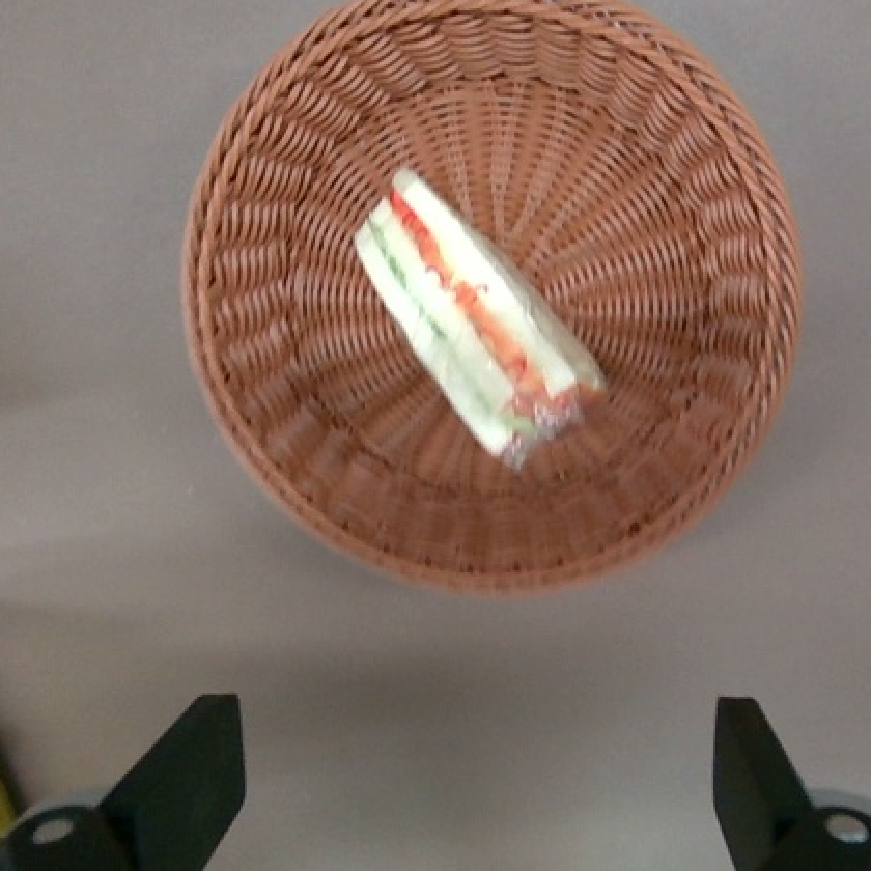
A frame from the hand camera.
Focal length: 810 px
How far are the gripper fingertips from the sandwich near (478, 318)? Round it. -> About 21 cm.
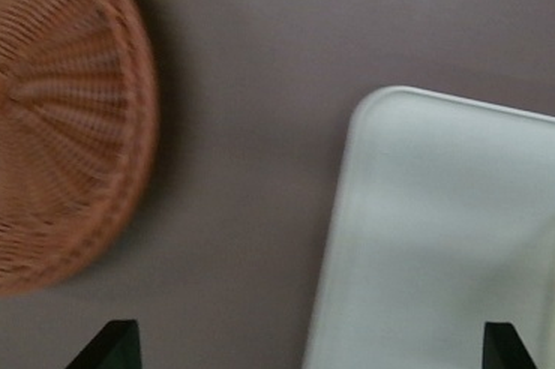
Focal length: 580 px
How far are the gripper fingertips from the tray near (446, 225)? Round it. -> About 26 cm.
